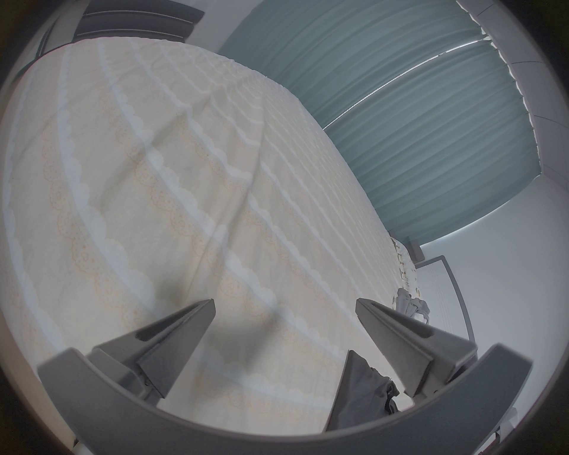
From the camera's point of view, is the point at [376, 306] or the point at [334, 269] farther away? the point at [334, 269]
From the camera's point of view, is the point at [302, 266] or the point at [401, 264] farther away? the point at [401, 264]
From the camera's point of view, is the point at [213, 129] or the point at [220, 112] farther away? the point at [220, 112]
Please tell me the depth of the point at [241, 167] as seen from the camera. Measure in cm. 19.3 cm
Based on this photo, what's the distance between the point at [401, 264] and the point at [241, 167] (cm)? 137.3 cm
